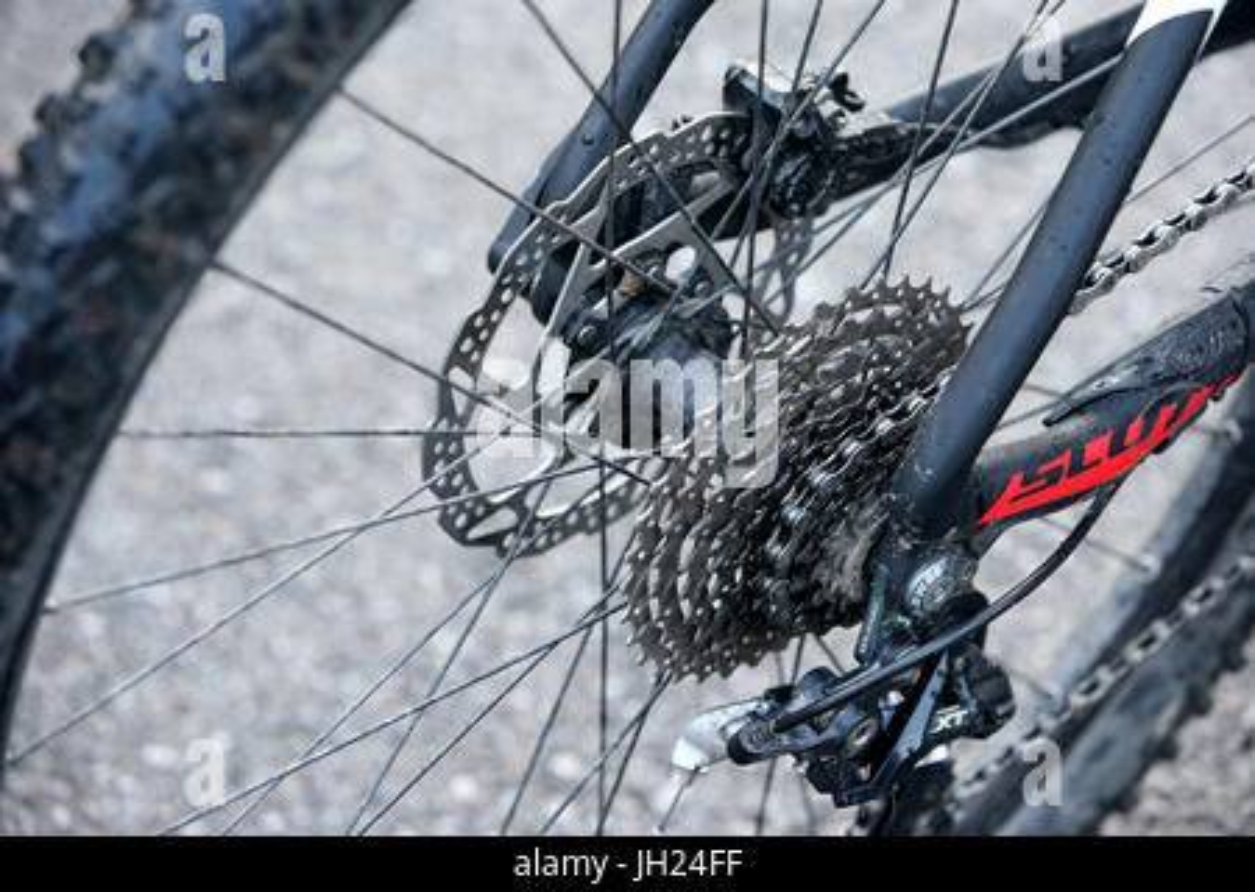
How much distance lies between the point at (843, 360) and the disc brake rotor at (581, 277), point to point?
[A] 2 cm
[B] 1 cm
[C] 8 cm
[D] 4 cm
C
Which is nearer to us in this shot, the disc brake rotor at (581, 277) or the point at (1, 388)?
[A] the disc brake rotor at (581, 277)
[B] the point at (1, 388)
B
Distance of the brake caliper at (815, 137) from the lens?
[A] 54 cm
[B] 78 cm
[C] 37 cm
B
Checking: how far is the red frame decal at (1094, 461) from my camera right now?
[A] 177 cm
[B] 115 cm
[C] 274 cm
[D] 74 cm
D
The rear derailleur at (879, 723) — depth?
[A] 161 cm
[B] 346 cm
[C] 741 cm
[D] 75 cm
D
